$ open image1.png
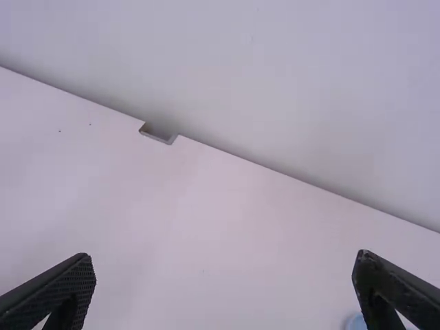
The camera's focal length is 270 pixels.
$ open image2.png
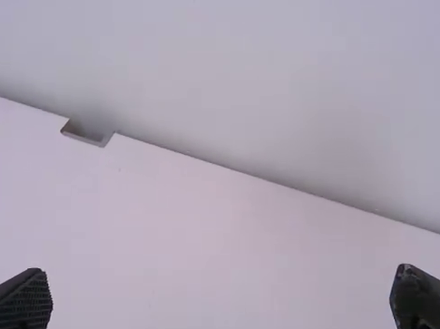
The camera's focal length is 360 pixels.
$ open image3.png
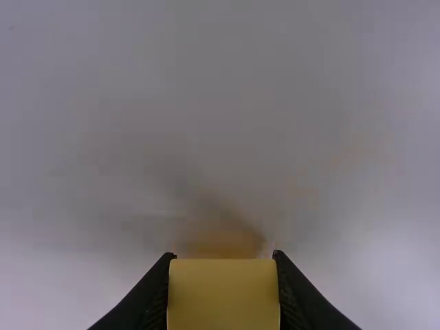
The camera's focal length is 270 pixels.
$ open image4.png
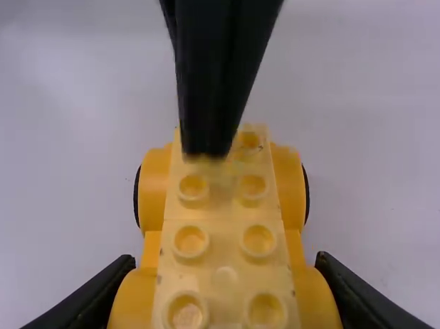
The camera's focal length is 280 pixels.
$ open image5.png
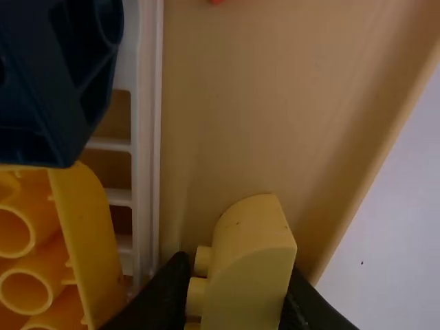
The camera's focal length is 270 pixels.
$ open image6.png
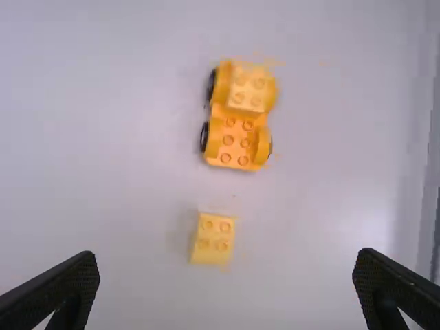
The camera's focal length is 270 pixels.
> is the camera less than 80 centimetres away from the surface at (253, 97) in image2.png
Yes.
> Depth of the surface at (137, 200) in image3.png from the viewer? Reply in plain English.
It's 8.9 centimetres away.
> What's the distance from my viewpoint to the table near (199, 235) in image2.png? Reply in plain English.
41.0 centimetres.
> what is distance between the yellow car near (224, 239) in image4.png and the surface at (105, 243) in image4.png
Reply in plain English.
Close to 6.6 centimetres.
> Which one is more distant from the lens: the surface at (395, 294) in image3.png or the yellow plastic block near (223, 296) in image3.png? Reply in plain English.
It's the surface at (395, 294) in image3.png.
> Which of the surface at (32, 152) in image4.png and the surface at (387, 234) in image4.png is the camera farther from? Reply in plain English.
Looks like the surface at (32, 152) in image4.png.
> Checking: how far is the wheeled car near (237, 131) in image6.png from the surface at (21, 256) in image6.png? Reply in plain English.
I get 20.5 centimetres.
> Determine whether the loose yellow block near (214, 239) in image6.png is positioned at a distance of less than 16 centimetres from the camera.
No.
